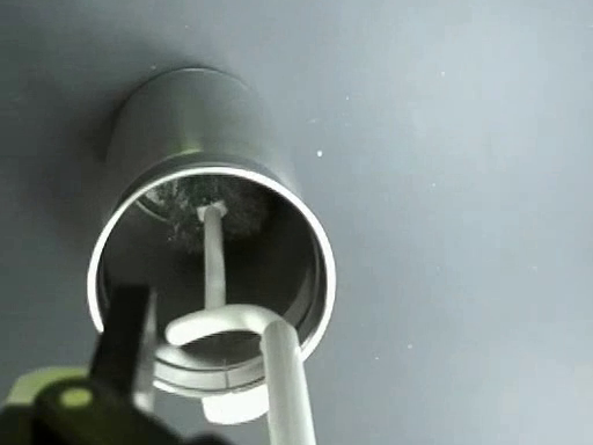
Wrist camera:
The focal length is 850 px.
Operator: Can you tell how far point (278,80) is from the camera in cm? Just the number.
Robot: 50.1
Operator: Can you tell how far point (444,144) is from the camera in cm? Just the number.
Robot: 52.7
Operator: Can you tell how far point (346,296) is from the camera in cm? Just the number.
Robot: 54.9
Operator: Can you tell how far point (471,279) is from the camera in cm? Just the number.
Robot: 55.7
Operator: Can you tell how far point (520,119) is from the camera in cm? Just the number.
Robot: 53.0
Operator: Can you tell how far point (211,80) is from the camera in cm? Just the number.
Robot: 47.3
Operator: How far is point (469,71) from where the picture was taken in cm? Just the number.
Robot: 51.6
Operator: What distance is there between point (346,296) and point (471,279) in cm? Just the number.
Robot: 8.1
